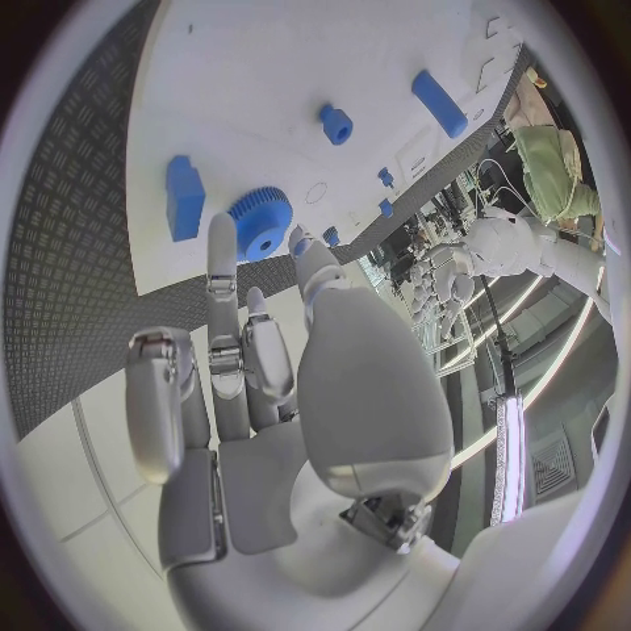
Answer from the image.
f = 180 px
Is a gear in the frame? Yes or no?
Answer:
Yes.
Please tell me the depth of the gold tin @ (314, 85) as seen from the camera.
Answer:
I can't find the gold tin in this picture.
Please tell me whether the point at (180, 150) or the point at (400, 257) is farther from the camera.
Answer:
The point at (400, 257).
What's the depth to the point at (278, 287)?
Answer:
366 mm.
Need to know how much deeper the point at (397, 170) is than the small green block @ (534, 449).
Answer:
No small green block in view, so I can't say.
